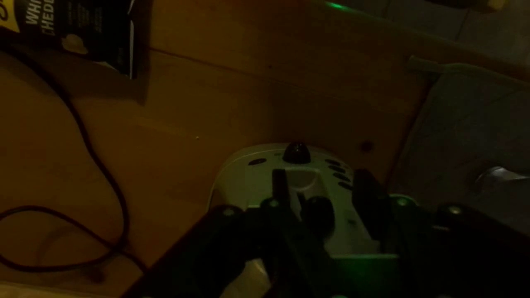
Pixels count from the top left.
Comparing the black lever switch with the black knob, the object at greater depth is the black knob.
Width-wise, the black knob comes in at 0.9 inches.
